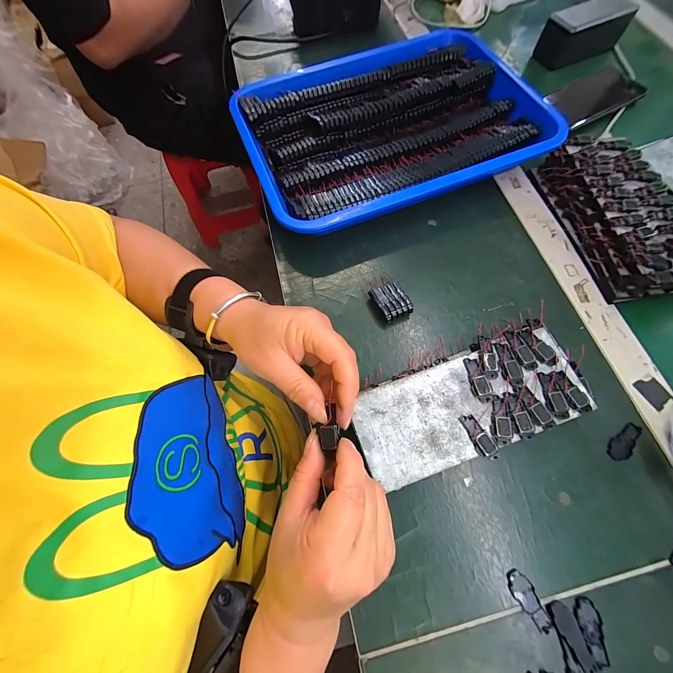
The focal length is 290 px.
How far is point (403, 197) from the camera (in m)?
0.350
